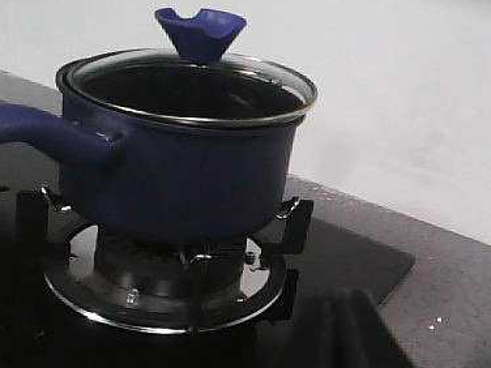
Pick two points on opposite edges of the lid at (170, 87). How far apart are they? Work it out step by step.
Actual size: about 16.5 cm
Edge pixels: (62, 81), (317, 96)
Apparent size = sqrt((317 - 62)^2 + (96 - 81)^2) = 255 px
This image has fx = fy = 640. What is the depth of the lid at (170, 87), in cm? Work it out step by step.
Depth = focal length * actual size / apparent size = 640 * 16.5 / 255 = 41.4 cm
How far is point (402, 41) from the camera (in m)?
0.63
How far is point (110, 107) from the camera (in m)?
0.38
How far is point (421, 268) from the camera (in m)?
0.58
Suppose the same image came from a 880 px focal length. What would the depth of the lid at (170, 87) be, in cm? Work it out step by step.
Depth = focal length * actual size / apparent size = 880 * 16.5 / 255 = 56.9 cm
